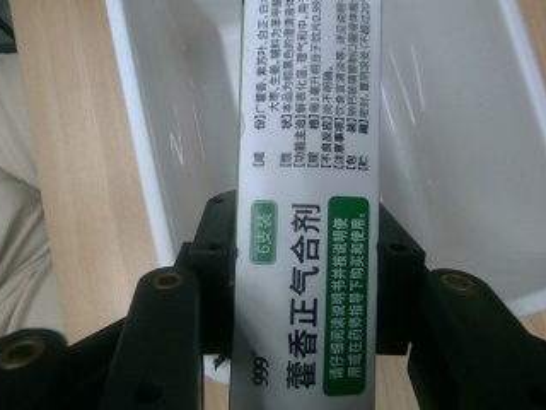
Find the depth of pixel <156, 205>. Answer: The depth of pixel <156, 205> is 0.161 m.
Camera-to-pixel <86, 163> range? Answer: The image puts pixel <86, 163> at a depth of 0.288 m.
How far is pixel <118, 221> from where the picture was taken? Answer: Looking through the camera, pixel <118, 221> is about 0.284 m away.
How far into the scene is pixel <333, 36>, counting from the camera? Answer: The depth at pixel <333, 36> is 0.076 m.
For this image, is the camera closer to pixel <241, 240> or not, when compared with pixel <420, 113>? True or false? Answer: True.
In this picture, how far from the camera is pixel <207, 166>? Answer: Along the camera's viewing axis, pixel <207, 166> is 0.288 m out.
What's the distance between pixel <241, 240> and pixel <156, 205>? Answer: In the real scene, pixel <241, 240> and pixel <156, 205> are separated by 0.098 m, point to point.
